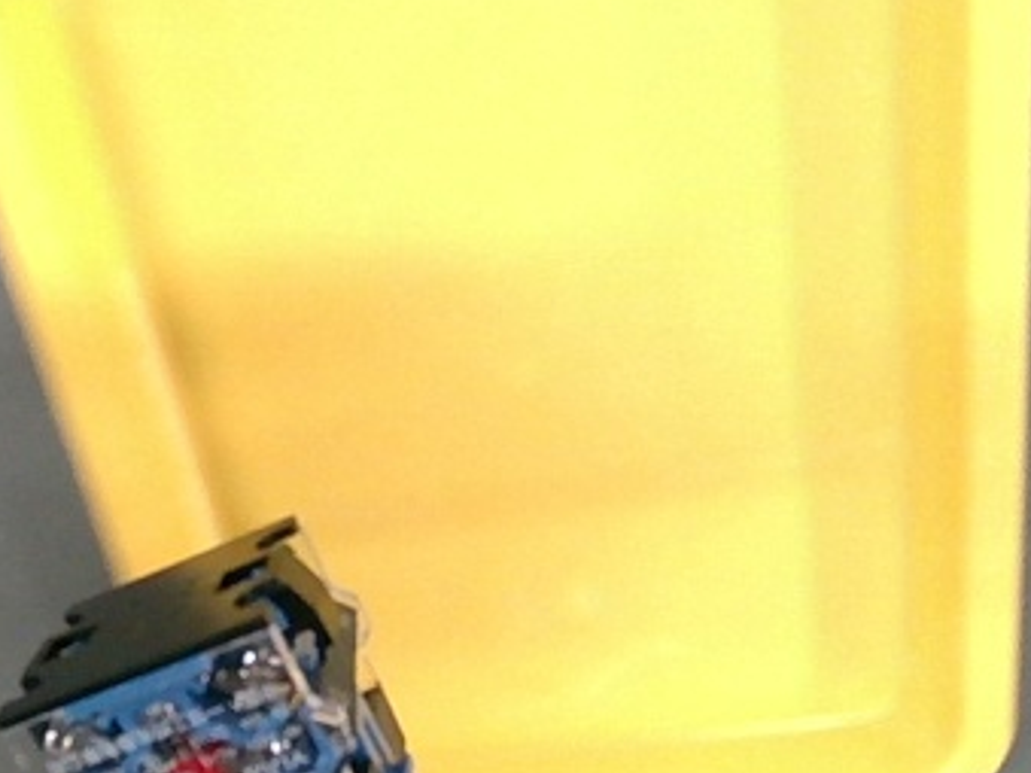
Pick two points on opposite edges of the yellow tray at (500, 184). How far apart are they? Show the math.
True size: about 27.1 cm
Edge pixels: (25, 325), (1026, 325)
Apparent size = 1026 - 25 = 1001 px
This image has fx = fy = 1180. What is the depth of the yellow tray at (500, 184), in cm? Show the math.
Distance = focal length * true size / apparent size = 1180 * 27.1 / 1001 = 31.9 cm
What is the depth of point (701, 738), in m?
0.41
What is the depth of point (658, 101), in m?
0.32
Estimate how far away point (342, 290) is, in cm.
34.8
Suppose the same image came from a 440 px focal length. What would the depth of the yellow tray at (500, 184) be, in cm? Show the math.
Distance = focal length * true size / apparent size = 440 * 27.1 / 1001 = 11.9 cm
